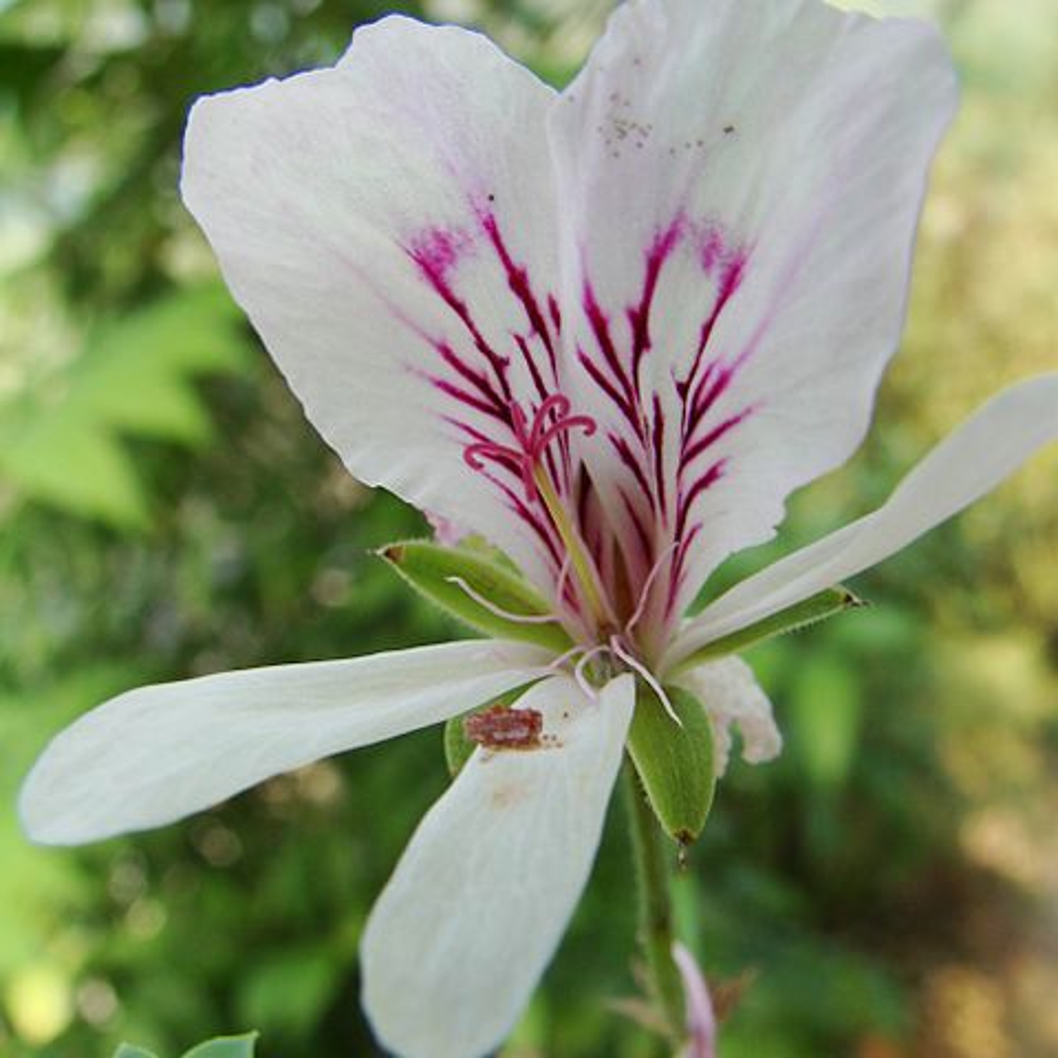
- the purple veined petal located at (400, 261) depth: 0.082 m.
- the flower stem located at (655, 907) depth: 0.083 m.
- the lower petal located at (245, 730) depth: 0.076 m.
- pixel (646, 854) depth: 0.083 m.
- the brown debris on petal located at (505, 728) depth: 0.079 m.
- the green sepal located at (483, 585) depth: 0.087 m.
